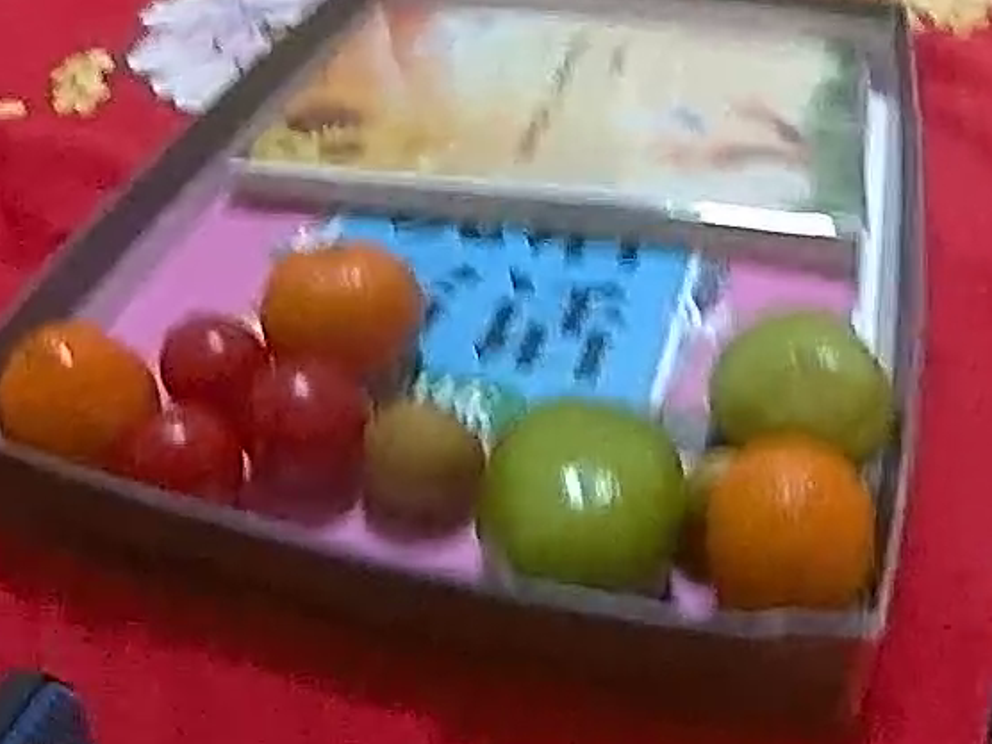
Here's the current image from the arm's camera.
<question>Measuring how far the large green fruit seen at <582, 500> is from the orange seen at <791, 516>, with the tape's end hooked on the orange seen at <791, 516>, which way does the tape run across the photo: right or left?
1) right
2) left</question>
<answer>2)</answer>
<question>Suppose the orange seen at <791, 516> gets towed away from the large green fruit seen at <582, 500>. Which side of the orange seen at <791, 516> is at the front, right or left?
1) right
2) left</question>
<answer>1)</answer>
